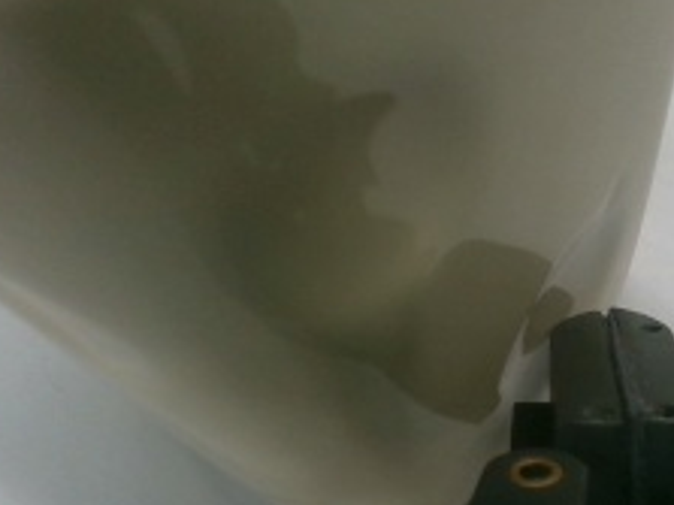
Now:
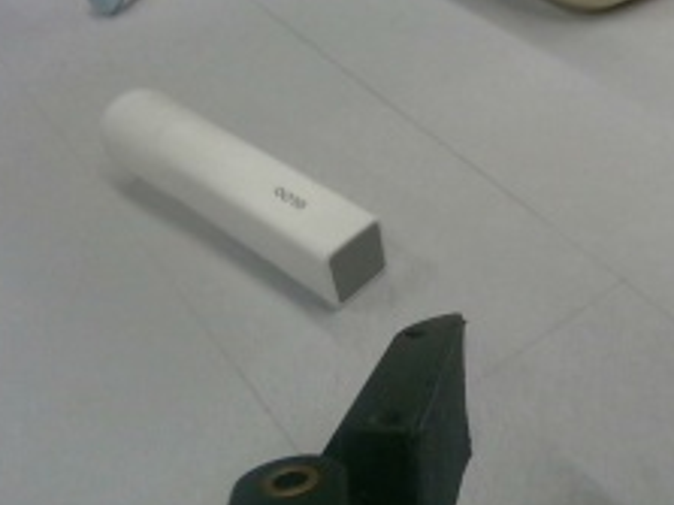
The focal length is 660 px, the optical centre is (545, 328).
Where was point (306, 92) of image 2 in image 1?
out of view
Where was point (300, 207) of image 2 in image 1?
out of view
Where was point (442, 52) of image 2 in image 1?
out of view
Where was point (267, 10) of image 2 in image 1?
out of view
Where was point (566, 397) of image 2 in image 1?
out of view
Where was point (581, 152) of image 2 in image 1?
out of view
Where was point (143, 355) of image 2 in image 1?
out of view
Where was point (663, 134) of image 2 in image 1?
out of view
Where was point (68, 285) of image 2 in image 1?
out of view
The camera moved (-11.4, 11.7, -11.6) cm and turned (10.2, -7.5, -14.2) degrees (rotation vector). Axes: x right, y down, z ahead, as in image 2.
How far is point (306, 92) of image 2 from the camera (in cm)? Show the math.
Same point in image 1: out of view, so can't triangulate
Depth ≈ 23.1 cm
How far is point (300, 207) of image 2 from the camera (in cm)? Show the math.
Same point in image 1: out of view, so can't triangulate
Depth ≈ 16.2 cm
